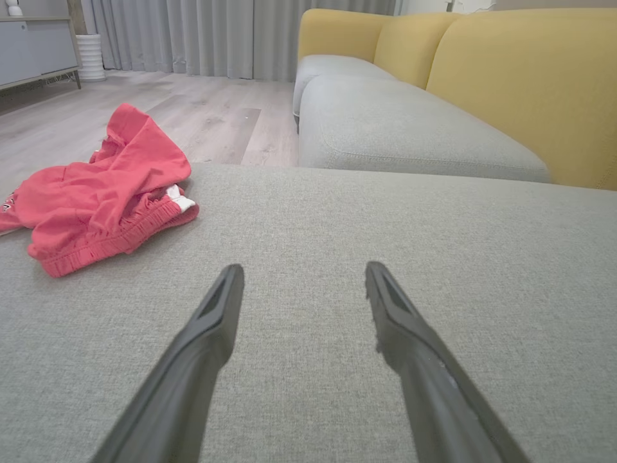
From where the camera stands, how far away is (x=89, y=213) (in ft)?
0.826

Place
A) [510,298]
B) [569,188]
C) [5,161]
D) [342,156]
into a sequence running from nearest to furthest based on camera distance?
[510,298]
[569,188]
[342,156]
[5,161]

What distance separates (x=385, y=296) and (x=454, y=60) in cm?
158.4

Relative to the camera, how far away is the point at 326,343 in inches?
8.33

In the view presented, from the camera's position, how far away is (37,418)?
161 millimetres

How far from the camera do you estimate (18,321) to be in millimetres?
209

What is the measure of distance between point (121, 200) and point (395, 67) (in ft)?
7.245

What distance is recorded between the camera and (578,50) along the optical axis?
74.6 cm

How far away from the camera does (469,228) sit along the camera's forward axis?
13.35 inches

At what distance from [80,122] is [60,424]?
2.199 meters

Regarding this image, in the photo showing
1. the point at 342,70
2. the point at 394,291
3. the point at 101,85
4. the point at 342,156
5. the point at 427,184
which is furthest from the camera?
the point at 101,85

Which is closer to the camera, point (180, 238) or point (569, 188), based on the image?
point (180, 238)

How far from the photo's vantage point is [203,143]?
1.660 m

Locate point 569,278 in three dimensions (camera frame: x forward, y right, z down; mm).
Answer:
(283, 239, 43)

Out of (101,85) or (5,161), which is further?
(101,85)

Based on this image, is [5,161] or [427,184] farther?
[5,161]

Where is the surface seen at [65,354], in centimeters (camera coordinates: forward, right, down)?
(19.1, -15.7, 8.0)

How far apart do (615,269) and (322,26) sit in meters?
2.920

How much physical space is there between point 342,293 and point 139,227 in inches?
6.95

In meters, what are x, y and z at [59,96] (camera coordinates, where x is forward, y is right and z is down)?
(2.336, -1.906, -1.040)

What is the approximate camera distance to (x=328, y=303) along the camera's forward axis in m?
0.239

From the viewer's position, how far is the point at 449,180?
47.7 centimetres

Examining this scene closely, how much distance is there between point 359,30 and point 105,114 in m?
2.037
